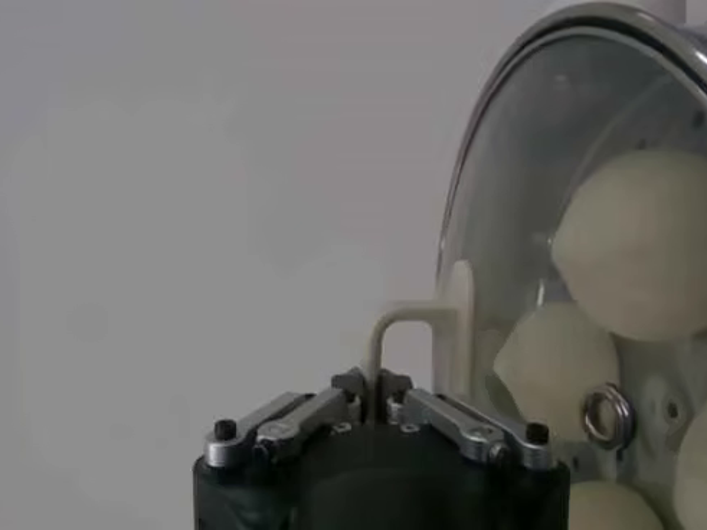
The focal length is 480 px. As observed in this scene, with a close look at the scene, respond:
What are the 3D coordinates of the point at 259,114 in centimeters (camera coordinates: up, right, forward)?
(14.8, -9.2, 46.4)

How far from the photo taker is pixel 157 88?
0.457m

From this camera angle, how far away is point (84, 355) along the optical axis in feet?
1.565

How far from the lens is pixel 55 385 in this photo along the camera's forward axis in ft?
1.568

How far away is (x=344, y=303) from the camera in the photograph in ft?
1.588

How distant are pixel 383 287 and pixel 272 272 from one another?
113mm

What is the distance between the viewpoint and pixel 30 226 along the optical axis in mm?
468

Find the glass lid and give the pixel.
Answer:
[527, 218]

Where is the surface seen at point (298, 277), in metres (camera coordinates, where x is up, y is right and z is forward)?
(-0.012, -0.056, 0.479)

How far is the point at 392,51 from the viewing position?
468 mm

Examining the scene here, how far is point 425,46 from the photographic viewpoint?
0.470 meters

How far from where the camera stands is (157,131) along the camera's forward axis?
18.16 inches

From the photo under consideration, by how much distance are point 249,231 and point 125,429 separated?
0.801 feet

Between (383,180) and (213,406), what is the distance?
0.289 m

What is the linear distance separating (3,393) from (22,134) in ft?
0.874

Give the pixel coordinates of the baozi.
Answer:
(655, 245)
